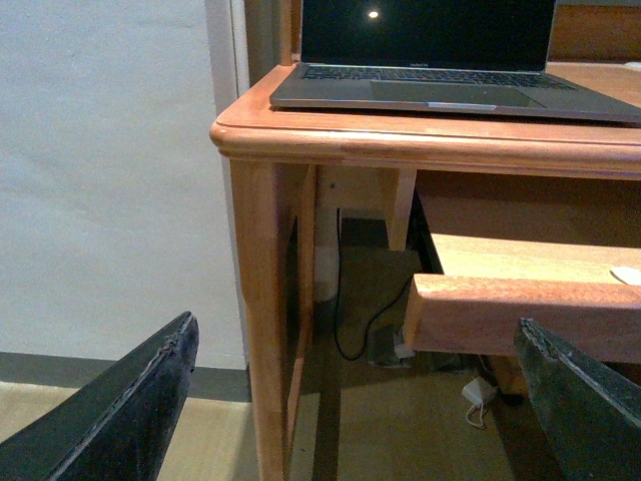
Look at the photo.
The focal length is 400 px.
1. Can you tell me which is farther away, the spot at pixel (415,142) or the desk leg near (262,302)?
The desk leg near (262,302)
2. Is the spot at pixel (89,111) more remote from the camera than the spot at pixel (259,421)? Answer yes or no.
Yes
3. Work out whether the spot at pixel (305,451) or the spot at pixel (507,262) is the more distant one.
The spot at pixel (305,451)
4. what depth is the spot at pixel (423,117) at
12.7 inches
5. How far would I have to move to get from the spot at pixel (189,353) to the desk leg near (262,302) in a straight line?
11.8 inches
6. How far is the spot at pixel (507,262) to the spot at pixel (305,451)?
28.8 inches
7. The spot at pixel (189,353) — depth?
3.7 inches
